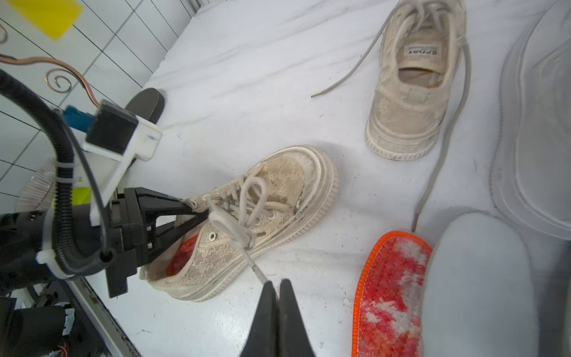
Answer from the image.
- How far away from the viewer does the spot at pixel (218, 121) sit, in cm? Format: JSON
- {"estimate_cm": 39.6}
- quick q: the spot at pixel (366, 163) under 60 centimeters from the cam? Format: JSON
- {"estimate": true}
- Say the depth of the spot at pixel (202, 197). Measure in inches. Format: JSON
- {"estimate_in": 9.5}
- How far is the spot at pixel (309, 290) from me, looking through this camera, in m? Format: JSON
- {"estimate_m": 0.230}
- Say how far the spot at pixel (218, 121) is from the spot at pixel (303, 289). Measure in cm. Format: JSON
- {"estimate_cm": 31.5}
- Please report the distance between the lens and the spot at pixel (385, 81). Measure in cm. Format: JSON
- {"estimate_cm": 22.4}
